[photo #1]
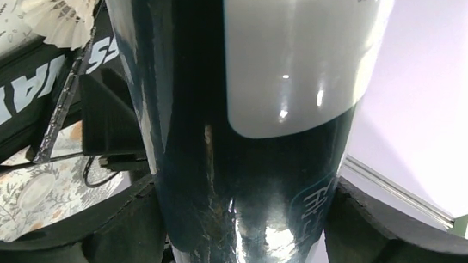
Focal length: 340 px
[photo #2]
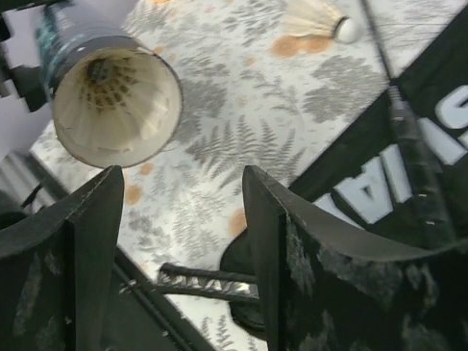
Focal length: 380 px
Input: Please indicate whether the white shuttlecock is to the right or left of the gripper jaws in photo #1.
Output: left
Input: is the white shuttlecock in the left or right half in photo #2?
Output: left
